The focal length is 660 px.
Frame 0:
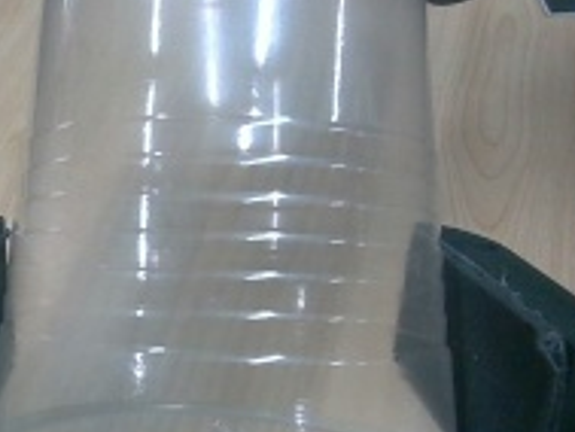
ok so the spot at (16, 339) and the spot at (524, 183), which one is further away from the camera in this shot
spot at (524, 183)
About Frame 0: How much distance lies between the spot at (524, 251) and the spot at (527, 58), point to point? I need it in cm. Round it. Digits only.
13
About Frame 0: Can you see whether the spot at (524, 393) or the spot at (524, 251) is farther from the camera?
spot at (524, 251)
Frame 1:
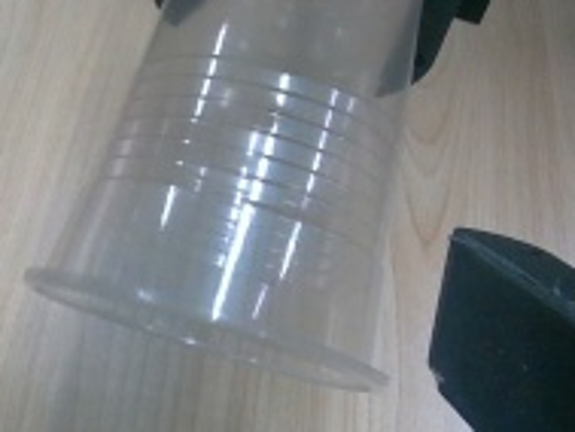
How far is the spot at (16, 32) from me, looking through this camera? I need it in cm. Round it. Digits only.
33
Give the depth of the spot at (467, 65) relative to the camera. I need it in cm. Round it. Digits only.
30
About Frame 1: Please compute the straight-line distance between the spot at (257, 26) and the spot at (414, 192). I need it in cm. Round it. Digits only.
15
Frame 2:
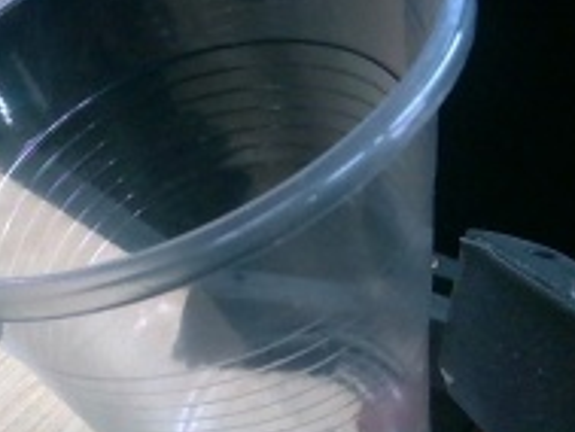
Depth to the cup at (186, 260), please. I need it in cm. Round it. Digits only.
6
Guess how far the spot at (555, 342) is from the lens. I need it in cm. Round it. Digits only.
9
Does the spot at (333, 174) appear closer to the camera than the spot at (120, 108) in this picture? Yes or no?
yes
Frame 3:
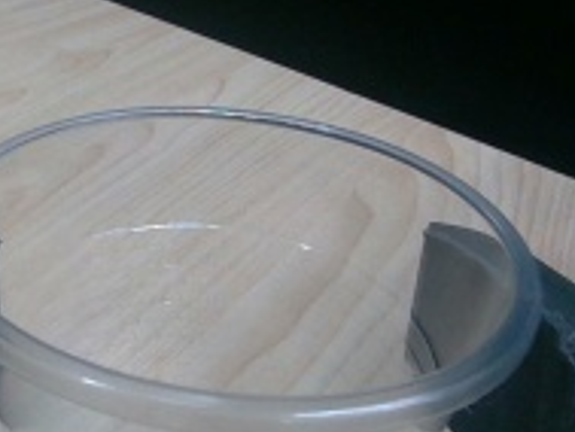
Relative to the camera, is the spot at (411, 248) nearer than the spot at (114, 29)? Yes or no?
yes
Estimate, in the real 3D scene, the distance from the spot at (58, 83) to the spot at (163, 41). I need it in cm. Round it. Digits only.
9
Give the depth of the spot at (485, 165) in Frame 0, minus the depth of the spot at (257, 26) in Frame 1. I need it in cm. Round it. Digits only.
19
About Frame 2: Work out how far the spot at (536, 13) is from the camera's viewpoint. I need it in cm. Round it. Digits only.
89
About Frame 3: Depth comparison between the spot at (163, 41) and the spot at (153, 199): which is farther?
spot at (163, 41)
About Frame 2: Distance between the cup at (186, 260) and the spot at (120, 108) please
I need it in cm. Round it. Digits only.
5
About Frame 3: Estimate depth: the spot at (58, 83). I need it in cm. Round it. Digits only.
31
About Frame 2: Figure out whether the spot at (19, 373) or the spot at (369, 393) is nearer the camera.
spot at (369, 393)
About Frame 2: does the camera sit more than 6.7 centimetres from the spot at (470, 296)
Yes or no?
yes
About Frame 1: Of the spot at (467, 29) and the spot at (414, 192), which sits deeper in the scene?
spot at (467, 29)
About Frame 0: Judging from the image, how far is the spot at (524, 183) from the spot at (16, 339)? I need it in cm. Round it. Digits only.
27
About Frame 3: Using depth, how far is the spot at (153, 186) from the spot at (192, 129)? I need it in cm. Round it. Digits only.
1
